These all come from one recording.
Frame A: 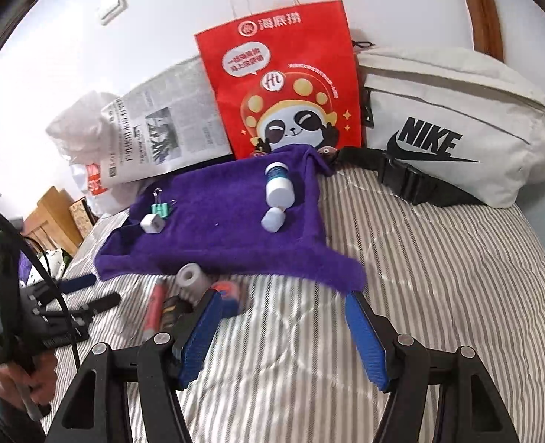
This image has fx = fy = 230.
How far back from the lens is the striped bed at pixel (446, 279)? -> 170 mm.
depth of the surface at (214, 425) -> 127 mm.
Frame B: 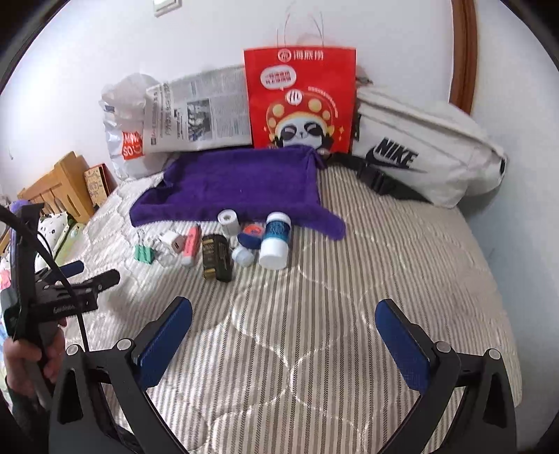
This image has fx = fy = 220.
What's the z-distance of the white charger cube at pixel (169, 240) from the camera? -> 298 mm.
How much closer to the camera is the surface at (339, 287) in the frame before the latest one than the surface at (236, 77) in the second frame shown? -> 165 mm.
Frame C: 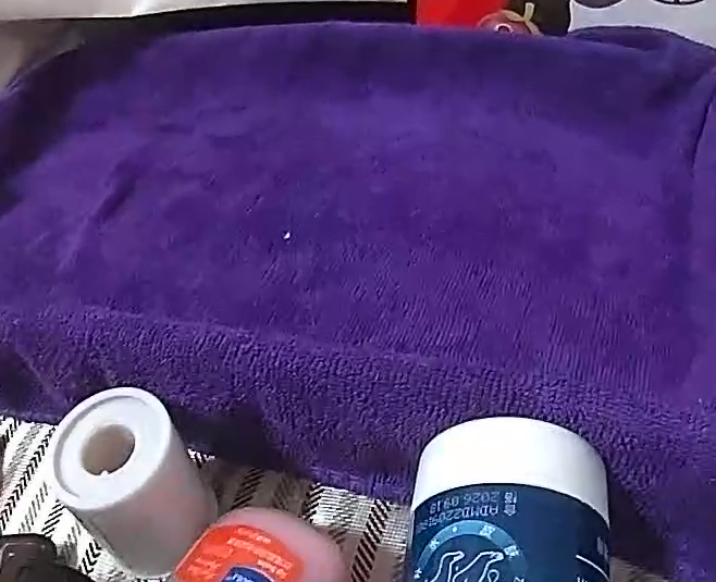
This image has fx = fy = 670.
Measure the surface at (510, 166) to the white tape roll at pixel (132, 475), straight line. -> 172 mm.
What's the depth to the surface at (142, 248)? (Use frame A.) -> 326 mm.
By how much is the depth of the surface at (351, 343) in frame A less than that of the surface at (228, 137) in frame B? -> 298 mm.
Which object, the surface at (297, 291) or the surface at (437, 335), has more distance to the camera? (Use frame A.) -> The surface at (297, 291).
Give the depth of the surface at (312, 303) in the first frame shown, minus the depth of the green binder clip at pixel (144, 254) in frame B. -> -102 mm.
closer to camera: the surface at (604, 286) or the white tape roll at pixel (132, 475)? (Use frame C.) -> The white tape roll at pixel (132, 475).
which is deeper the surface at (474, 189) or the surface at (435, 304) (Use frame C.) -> The surface at (474, 189).
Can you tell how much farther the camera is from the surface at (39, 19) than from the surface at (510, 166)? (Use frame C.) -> 55 mm.
